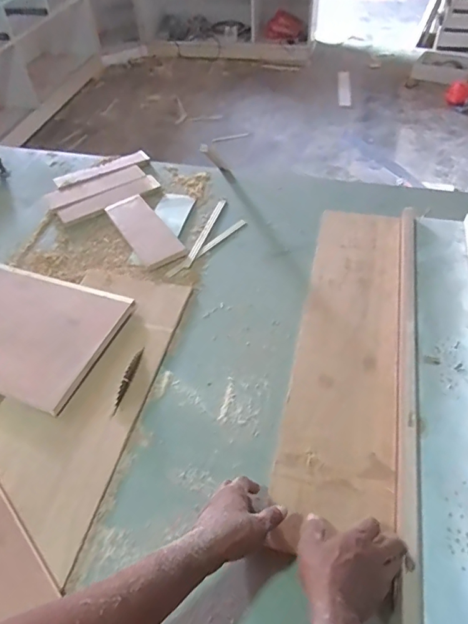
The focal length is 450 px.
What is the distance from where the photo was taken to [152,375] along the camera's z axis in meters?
0.78

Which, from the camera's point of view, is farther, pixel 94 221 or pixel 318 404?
pixel 94 221

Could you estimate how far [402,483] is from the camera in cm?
62.4

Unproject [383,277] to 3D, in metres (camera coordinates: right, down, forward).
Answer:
(0.301, -0.070, 0.908)

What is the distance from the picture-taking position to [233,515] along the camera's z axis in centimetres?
49.4

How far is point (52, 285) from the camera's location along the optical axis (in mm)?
931

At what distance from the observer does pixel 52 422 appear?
72.2 cm

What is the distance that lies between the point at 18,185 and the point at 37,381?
710 millimetres

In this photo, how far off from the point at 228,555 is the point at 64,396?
407mm

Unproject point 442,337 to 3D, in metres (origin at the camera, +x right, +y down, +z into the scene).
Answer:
(0.364, 0.045, 0.785)

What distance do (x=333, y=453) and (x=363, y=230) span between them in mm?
536

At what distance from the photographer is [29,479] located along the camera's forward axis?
2.182 ft

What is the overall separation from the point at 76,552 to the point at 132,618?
240 mm

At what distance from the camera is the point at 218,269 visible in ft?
3.13

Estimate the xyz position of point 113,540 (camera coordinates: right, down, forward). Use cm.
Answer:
(-16.4, 31.0, 61.1)

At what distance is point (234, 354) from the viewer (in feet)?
2.66

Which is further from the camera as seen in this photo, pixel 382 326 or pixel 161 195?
pixel 161 195

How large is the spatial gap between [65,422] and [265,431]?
320 mm

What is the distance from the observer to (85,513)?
629 millimetres

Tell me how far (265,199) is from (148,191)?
0.30 meters

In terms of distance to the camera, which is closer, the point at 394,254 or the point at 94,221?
the point at 394,254

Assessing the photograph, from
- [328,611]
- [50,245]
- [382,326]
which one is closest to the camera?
[328,611]

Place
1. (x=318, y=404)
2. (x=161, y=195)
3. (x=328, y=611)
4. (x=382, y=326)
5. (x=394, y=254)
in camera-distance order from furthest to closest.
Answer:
(x=161, y=195), (x=394, y=254), (x=382, y=326), (x=318, y=404), (x=328, y=611)
